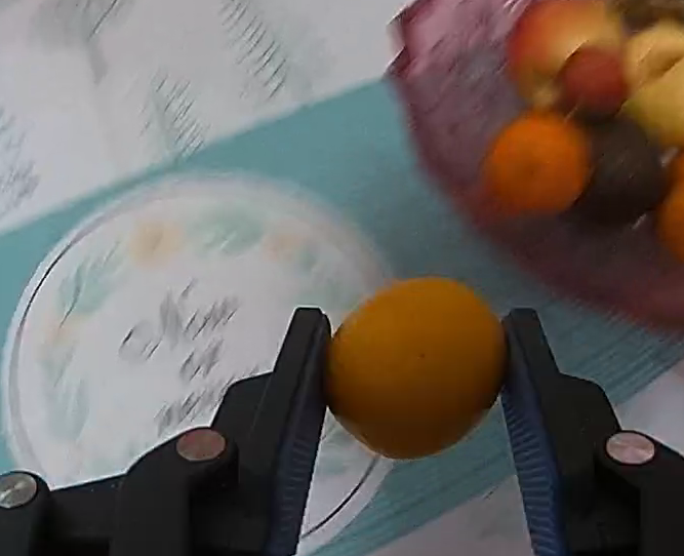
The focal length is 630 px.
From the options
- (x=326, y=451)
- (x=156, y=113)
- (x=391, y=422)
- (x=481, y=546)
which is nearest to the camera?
(x=391, y=422)

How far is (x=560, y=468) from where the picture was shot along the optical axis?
0.078m

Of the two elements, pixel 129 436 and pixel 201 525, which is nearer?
pixel 201 525

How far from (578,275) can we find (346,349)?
15.0 cm

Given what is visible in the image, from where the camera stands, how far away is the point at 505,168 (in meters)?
0.255

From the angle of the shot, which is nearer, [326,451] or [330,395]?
[330,395]

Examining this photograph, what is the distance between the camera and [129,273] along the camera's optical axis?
1.013 ft

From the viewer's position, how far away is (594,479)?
0.253 feet

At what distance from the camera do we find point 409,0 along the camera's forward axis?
1.288ft

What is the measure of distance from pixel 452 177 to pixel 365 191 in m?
0.087

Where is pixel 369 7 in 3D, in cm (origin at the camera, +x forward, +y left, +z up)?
(39.0, -1.7, 17.8)

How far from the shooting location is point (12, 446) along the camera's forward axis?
0.881ft

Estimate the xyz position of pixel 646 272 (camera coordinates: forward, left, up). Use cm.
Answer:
(26.5, -13.8, -0.1)

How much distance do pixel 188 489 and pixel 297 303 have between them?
221 mm

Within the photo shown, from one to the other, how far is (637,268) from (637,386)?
0.056m

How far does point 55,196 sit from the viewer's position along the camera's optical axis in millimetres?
331

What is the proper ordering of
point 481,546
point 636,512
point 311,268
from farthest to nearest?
point 311,268
point 481,546
point 636,512

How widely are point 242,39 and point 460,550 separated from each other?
320mm

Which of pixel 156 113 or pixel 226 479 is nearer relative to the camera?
pixel 226 479

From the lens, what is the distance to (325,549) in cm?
24.7

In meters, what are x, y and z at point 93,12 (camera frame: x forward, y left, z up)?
(0.403, 0.185, 0.183)

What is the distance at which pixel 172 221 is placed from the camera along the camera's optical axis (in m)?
0.321

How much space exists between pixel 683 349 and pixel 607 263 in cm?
6.2
